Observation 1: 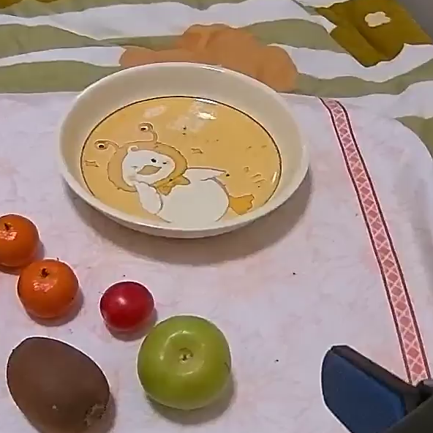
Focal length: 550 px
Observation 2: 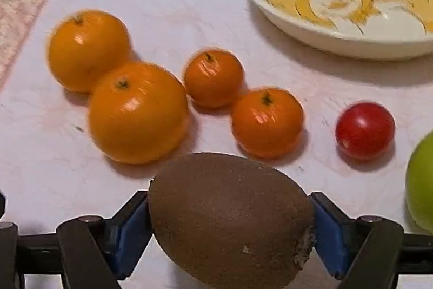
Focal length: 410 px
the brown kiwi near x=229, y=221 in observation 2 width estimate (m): 0.055
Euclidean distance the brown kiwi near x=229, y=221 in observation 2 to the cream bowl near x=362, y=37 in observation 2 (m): 0.156
